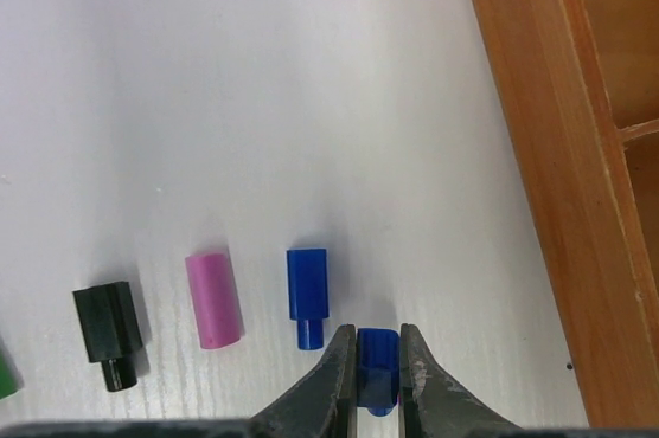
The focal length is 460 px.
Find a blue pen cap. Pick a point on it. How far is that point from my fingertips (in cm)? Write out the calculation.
Where the fingertips would meet: pixel (379, 334), depth ≈ 14.9 cm
Blue pen cap: pixel (306, 263), depth ≈ 14.9 cm
Forward = object depth - fingertip depth = 14.9 - 14.9 = 0.0 cm
Right of the fingertips ≈ -2.3 cm
Down from the fingertips ≈ -2.3 cm
Total distance = √(forward² + right² + down²) = √(0.0² + (-2.3)² + (-2.3)²) = 3.3 cm
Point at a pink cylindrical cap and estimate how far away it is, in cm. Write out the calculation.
Position in the image: (209, 270)
Edges: (206, 254), (223, 346)
Apparent size = √((223 - 206)² + (346 - 254)²) = 94 px
True size ≈ 3.0 cm
Distance = focal length × true size / apparent size = 460 × 3.0 / 94 = 14.7 cm
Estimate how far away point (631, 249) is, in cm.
12.4
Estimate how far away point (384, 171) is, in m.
0.16
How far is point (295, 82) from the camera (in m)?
0.15
